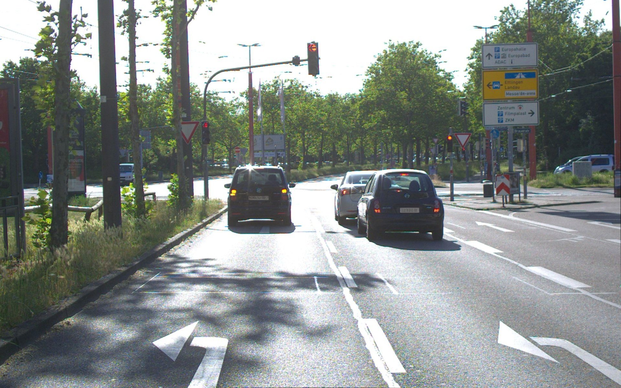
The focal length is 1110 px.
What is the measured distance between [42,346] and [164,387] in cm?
205

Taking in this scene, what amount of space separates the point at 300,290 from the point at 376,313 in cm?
272

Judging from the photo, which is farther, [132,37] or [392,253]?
[132,37]

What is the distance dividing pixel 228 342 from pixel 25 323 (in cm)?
183

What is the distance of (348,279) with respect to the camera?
1565 cm

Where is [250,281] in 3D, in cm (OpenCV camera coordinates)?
(-80, 126, 1533)

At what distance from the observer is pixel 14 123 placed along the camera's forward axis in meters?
16.0

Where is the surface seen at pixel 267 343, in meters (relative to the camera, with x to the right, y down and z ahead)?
(-0.37, 1.36, 9.90)

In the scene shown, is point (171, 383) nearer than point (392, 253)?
Yes

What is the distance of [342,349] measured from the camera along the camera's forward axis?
9.62 m

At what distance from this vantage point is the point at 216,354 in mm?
9331

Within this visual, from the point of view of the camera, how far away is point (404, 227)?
23.4m

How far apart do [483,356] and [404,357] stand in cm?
67

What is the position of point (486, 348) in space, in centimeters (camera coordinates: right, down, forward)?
(159, 140, 987)

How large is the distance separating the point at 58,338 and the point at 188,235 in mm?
13444

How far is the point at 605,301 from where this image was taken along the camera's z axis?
13.3 metres

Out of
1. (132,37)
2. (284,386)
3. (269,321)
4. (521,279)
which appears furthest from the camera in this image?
(132,37)

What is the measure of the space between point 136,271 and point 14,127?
9.39ft

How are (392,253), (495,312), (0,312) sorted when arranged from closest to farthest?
(0,312) → (495,312) → (392,253)

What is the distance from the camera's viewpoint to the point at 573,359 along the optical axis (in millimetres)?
9215

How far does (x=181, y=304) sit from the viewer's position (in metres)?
12.8

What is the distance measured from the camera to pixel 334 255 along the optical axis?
19.7 m

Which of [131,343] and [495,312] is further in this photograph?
[495,312]
